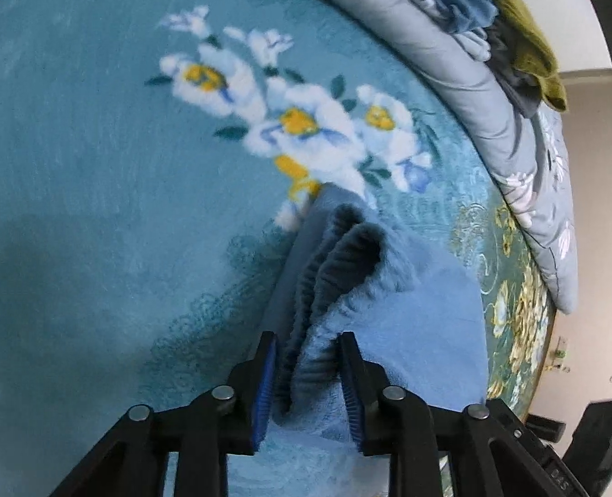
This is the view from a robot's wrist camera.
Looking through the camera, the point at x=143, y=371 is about 119 mm away.
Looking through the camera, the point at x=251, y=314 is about 151 mm away.
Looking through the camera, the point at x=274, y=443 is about 156 mm away.
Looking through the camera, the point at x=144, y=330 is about 120 mm away.
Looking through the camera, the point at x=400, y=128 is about 212 mm away.
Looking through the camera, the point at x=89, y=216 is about 105 mm away.
